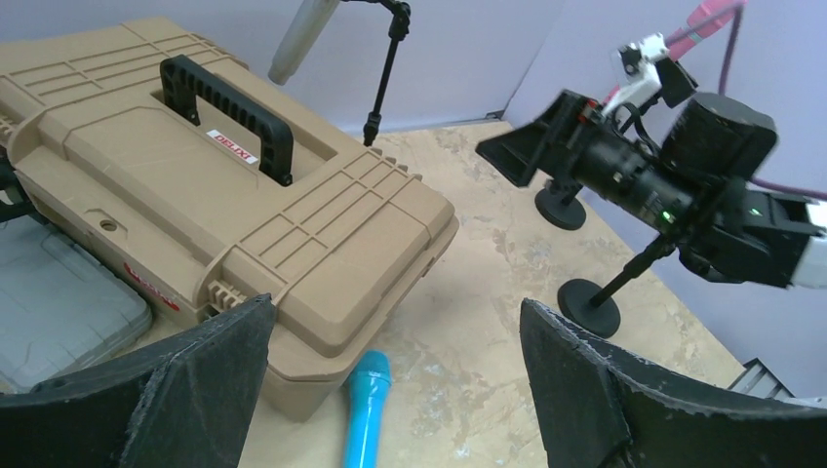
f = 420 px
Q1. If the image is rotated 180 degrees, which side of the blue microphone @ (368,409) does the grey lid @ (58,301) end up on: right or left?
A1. right

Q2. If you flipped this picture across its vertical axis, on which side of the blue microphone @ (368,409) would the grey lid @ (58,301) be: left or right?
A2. right

